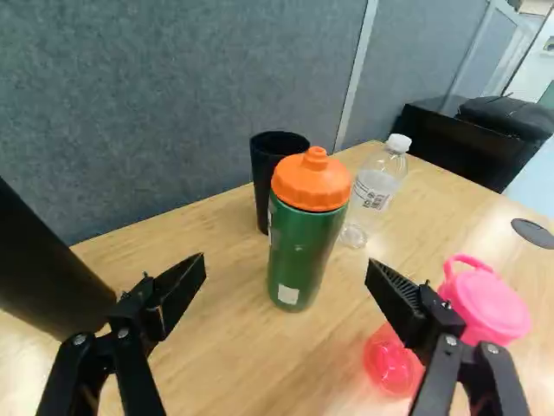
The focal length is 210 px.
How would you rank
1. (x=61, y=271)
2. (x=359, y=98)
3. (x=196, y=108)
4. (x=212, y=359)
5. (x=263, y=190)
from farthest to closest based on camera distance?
(x=359, y=98) > (x=196, y=108) > (x=263, y=190) > (x=212, y=359) > (x=61, y=271)

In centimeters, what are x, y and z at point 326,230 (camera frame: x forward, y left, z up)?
(17.7, -3.6, -1.2)

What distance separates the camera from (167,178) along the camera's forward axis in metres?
0.405

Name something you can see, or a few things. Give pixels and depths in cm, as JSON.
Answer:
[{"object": "table", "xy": [234, 347], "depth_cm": 25.2}, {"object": "orange lid", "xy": [312, 184], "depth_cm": 15.7}, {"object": "green bottle", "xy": [303, 247], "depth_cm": 18.7}]

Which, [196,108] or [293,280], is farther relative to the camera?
[196,108]

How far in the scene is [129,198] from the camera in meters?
0.382

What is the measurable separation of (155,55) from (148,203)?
9.88 inches

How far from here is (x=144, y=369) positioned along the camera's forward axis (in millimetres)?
88

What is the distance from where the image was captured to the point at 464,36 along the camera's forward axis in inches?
32.21

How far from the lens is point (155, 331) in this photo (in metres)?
0.115

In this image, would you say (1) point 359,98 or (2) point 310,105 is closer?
(2) point 310,105

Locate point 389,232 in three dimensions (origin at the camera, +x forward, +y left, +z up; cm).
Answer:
(41.7, -21.3, -3.4)

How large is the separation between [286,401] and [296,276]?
0.441ft

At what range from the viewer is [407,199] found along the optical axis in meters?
0.503

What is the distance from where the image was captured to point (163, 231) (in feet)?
1.238

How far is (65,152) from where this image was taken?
0.290 metres

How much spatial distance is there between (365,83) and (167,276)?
712 mm

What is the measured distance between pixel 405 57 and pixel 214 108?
66.3cm
